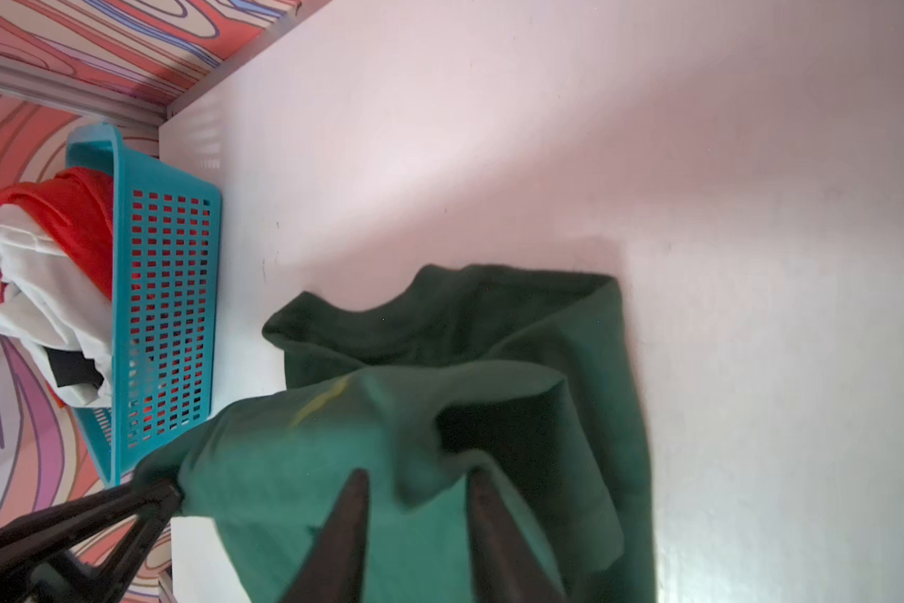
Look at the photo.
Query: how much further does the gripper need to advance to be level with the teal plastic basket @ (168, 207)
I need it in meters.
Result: Approx. 0.298 m.
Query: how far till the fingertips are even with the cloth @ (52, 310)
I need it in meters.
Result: That'd be 0.229 m.
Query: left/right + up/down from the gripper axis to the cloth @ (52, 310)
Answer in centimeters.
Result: Move the gripper 33.6 cm to the left and 8.1 cm down.
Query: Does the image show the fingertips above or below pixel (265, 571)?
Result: In the image, the fingertips are above pixel (265, 571).
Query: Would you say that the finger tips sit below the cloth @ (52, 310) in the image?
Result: Yes.
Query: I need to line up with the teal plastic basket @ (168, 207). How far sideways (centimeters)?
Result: My estimate is 24.7 cm to the left.
